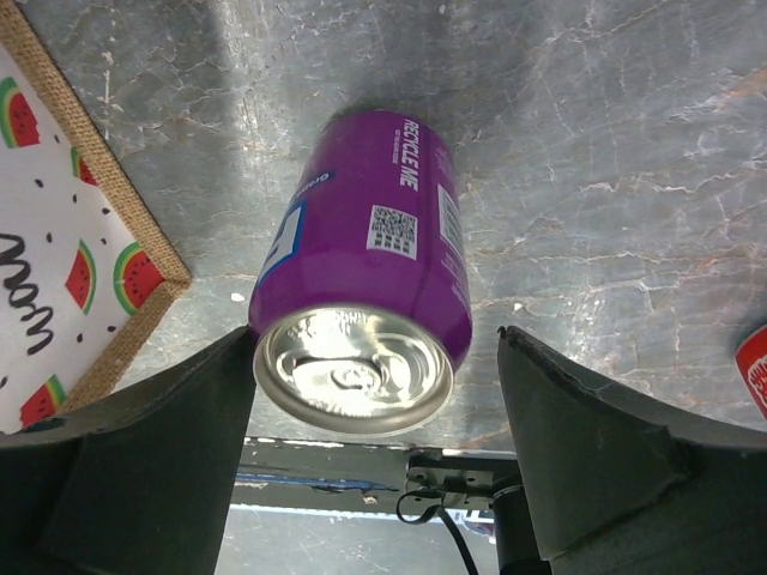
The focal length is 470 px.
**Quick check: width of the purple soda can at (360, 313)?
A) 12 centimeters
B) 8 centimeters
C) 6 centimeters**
C

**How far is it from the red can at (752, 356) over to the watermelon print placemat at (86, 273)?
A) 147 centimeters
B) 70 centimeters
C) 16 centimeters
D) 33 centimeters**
D

